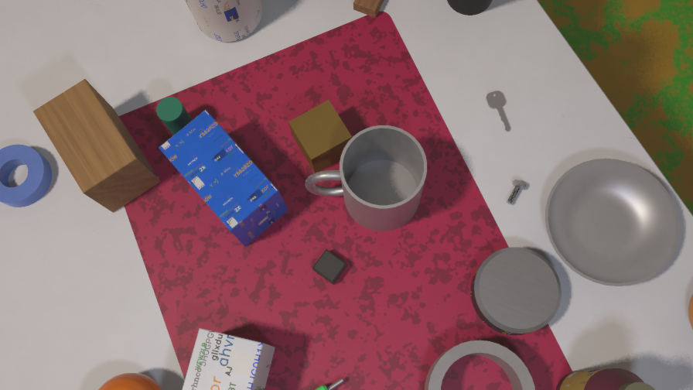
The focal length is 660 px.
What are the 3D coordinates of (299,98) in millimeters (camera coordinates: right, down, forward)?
(-53, -109, 750)

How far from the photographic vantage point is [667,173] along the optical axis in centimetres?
140.2

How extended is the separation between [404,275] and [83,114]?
0.367m

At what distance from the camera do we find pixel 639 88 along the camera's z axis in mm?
1456

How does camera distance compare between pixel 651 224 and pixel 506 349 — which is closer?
pixel 506 349

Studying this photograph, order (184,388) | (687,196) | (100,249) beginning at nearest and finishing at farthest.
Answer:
1. (184,388)
2. (100,249)
3. (687,196)

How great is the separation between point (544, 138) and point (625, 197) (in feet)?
0.344

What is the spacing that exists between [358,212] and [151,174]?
22.7 cm

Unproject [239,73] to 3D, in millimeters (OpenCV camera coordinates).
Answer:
(-123, -140, 762)

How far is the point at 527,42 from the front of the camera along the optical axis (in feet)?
2.487

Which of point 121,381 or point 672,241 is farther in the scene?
point 672,241

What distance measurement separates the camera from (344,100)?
2.451ft

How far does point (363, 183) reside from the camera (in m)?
0.716

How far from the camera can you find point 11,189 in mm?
714

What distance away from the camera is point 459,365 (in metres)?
0.664

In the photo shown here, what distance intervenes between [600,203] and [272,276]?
1.163 ft

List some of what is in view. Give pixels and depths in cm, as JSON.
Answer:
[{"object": "bolt", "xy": [516, 189], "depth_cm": 70.2}, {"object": "key", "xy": [498, 105], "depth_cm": 73.5}, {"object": "box", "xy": [225, 177], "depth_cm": 64.6}]

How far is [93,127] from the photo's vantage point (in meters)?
0.664
